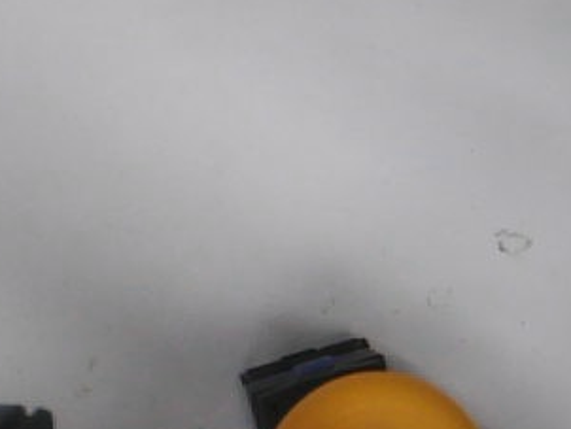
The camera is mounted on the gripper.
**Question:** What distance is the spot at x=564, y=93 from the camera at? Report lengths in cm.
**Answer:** Around 23.6 cm.

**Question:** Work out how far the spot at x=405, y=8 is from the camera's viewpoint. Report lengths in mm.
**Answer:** Approximately 233 mm.

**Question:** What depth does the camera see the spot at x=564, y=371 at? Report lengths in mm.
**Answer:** Depth: 229 mm.

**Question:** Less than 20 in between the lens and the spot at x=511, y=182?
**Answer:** yes

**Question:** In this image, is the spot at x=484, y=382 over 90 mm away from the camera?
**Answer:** yes

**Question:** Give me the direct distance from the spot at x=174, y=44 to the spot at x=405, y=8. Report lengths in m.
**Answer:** About 0.058 m, straight-line.

